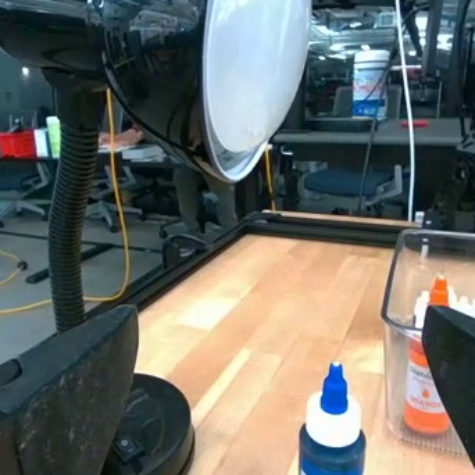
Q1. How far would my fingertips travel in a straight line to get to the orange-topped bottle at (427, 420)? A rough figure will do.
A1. 10 inches

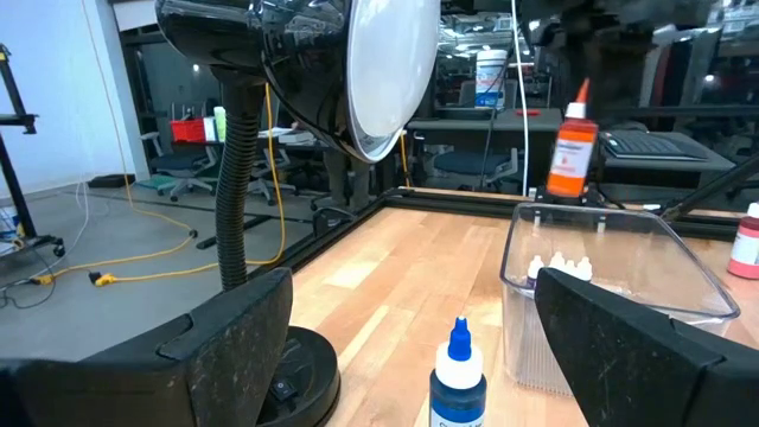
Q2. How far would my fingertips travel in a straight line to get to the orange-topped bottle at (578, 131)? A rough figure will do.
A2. 15 inches

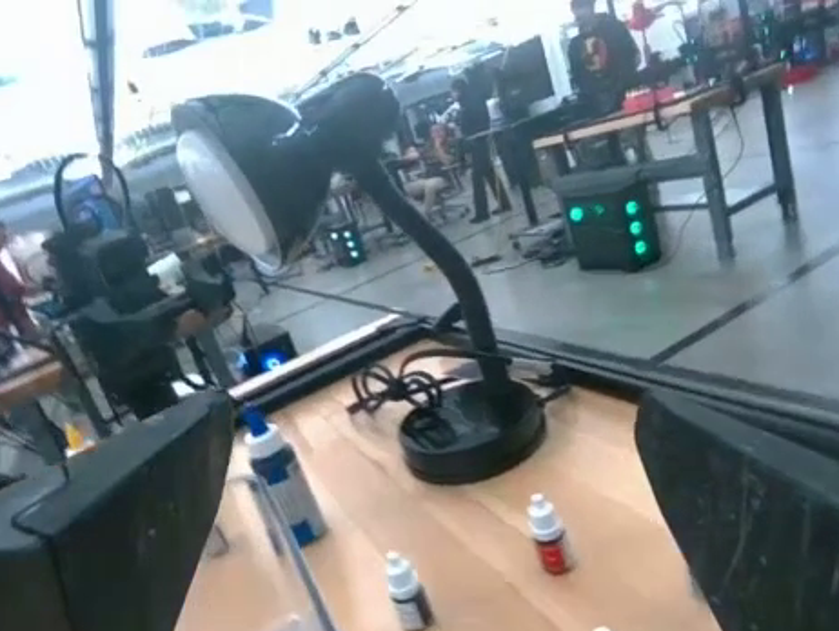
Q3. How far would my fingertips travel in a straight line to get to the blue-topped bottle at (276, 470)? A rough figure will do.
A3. 14 inches

